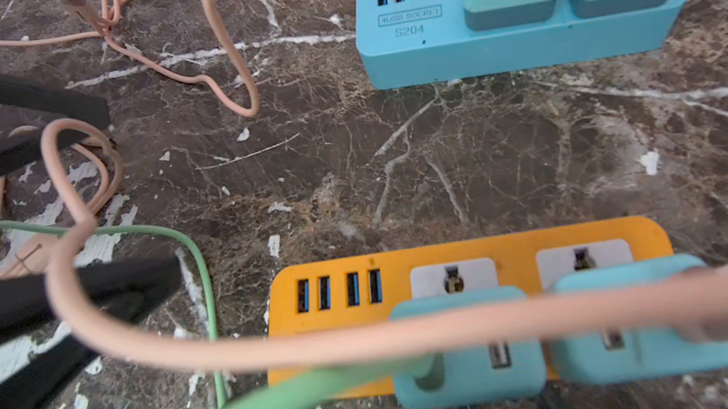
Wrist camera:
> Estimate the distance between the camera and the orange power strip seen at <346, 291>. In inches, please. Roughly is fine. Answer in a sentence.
The camera sees the orange power strip seen at <346, 291> at a depth of 7 in.
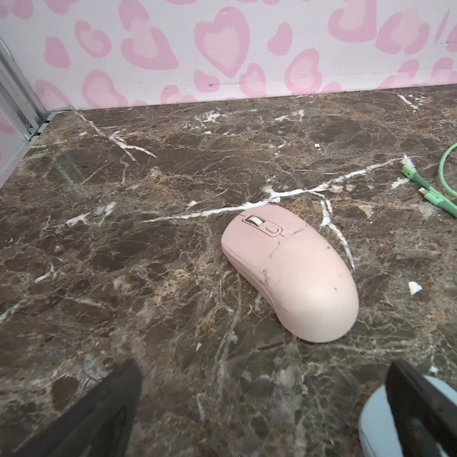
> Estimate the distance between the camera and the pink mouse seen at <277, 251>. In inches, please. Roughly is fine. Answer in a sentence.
The camera sees the pink mouse seen at <277, 251> at a depth of 7 in.
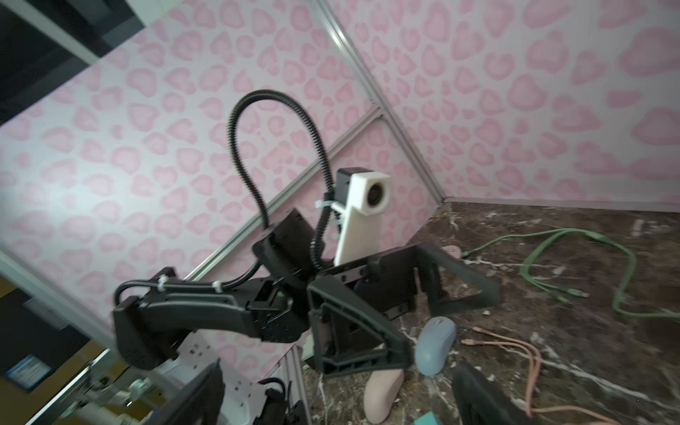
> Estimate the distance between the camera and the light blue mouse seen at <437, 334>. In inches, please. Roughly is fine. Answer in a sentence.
The camera sees the light blue mouse seen at <437, 334> at a depth of 18 in.
